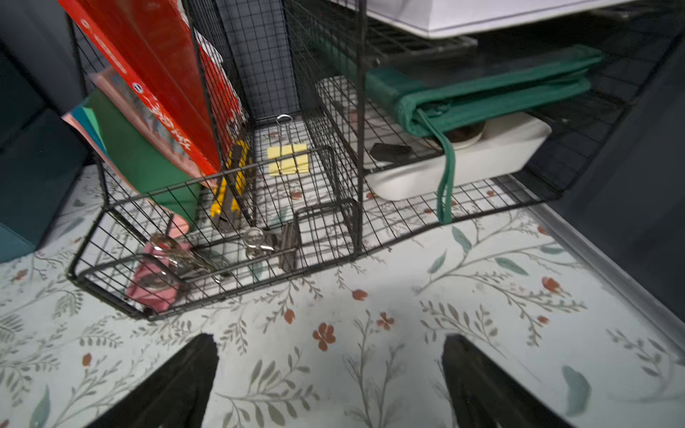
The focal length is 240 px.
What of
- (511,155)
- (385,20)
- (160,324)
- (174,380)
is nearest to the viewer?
(174,380)

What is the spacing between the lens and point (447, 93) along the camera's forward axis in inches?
6.19

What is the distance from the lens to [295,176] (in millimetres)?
306

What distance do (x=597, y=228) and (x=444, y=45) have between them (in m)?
0.256

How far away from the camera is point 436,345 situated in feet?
0.554

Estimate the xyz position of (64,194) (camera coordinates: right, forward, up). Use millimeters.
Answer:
(-359, 318, 20)

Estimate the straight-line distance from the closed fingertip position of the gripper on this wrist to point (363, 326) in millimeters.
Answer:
92

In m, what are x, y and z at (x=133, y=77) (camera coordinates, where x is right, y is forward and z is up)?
(-0.165, 0.197, 0.102)

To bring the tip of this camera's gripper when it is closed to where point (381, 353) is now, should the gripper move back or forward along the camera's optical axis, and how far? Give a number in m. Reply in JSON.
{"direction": "forward", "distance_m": 0.073}

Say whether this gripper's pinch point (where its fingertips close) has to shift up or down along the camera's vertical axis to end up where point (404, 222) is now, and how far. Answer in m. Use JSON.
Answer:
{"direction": "up", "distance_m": 0.040}

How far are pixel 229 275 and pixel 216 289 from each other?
0.014 metres

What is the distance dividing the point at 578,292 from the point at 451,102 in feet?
0.546

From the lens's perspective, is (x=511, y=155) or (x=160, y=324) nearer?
(x=160, y=324)

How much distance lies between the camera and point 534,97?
0.184 metres

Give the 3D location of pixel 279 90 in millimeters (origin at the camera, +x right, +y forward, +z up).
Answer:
(-94, 409, 191)

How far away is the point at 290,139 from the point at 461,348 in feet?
1.100

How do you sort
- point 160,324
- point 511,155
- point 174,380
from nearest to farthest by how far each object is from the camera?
1. point 174,380
2. point 160,324
3. point 511,155

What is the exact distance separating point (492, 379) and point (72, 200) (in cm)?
46.6

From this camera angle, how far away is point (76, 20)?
0.557ft

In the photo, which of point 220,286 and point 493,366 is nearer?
point 493,366

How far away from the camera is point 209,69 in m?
0.276

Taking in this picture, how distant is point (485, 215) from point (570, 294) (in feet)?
0.271

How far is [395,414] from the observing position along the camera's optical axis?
5.71 inches

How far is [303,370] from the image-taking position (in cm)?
16.3

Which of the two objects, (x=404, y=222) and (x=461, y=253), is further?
(x=404, y=222)

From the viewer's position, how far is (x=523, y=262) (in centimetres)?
20.3

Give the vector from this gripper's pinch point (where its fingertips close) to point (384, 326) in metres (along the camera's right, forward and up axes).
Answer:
(0.036, 0.083, -0.029)
